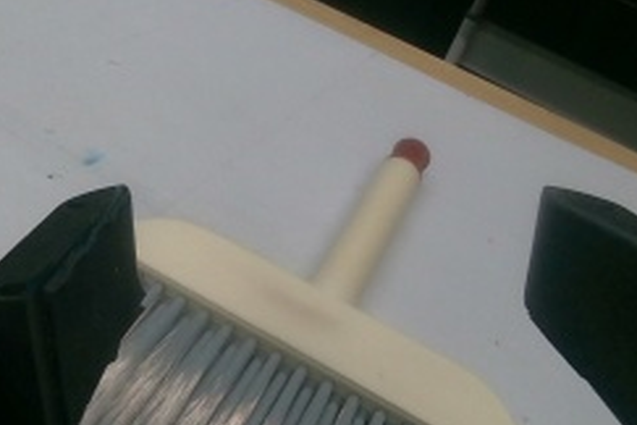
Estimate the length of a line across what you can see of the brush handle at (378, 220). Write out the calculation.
Physical size ≈ 2.1 cm
Edge pixels: (357, 209), (394, 229)
Size in the image = √((394 − 357)² + (229 − 209)²) = 42 px
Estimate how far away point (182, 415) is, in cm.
17.8
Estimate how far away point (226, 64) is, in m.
0.379
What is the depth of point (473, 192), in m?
0.343
